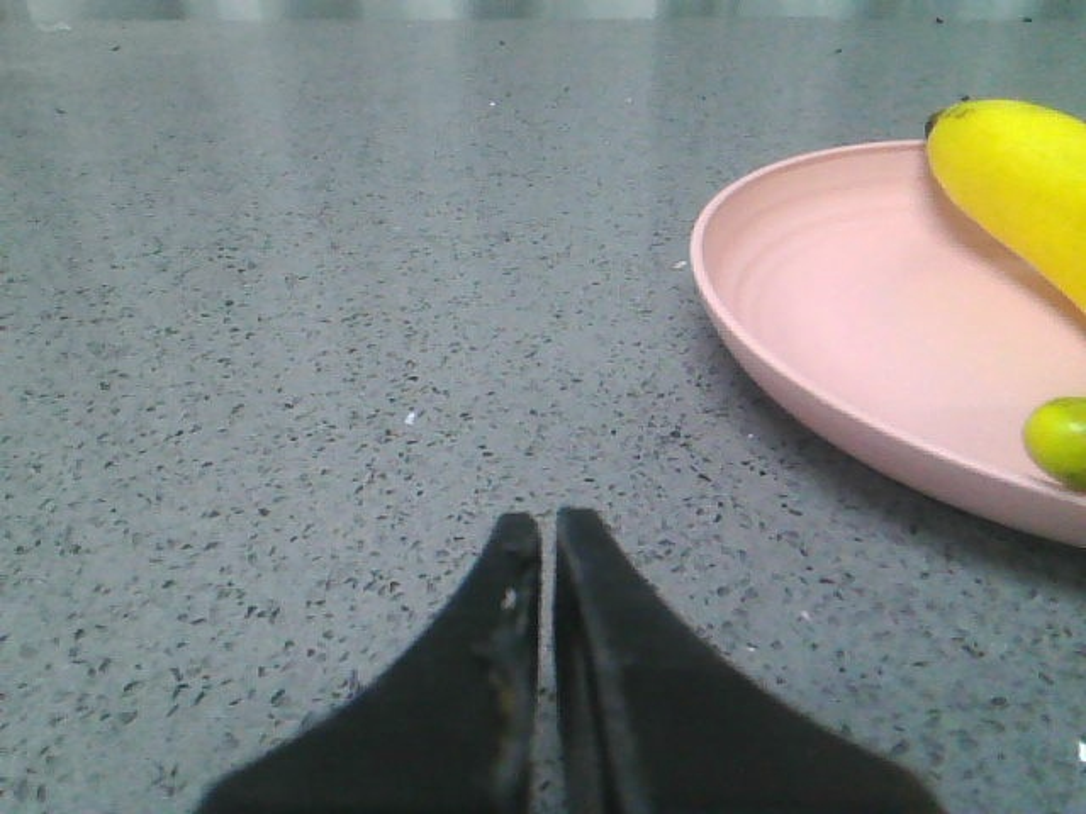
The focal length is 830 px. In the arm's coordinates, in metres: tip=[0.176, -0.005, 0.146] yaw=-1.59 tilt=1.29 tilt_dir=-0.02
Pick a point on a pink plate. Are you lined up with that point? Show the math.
Pink plate: pixel (888, 323)
Going straight down, the gripper lands at: (529, 761)
Gap right in the picture ≈ 0.105 m
Gap up in the picture ≈ 0.138 m
Picture right, in the arm's axes = (cos(yaw), sin(yaw)) = (cos(-1.59), sin(-1.59)) = (-0.019, -1.000)
Picture up, in the arm's axes = (-sin(yaw), cos(yaw)) = (1.000, -0.019)
Move = gap right * picture right + gap up * picture up = 0.105 * (-0.019, -1.000) + 0.138 * (1.000, -0.019) = (0.136, -0.108) m
Target = tip + move = (0.176, -0.005) + (0.136, -0.108) = (0.312, -0.113) m
Distance to move = sqrt(0.136^2 + (-0.108)^2) = 0.174 m
Lined up (within 0.02 m)? 0.174 >= 0.02, so no
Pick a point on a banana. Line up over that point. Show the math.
Banana: pixel (1005, 156)
Going straight down, the gripper lands at: (529, 761)
Gap right in the picture ≈ 0.140 m
Gap up in the picture ≈ 0.171 m
Picture right, in the arm's axes = (cos(yaw), sin(yaw)) = (cos(-1.59), sin(-1.59)) = (-0.019, -1.000)
Picture up, in the arm's axes = (-sin(yaw), cos(yaw)) = (1.000, -0.019)
Move = gap right * picture right + gap up * picture up = 0.140 * (-0.019, -1.000) + 0.171 * (1.000, -0.019) = (0.168, -0.143) m
Target = tip + move = (0.176, -0.005) + (0.168, -0.143) = (0.344, -0.148) m
Distance to move = sqrt(0.168^2 + (-0.143)^2) = 0.221 m
Lined up before the move (within 0.02 m)? 0.221 >= 0.02, so no
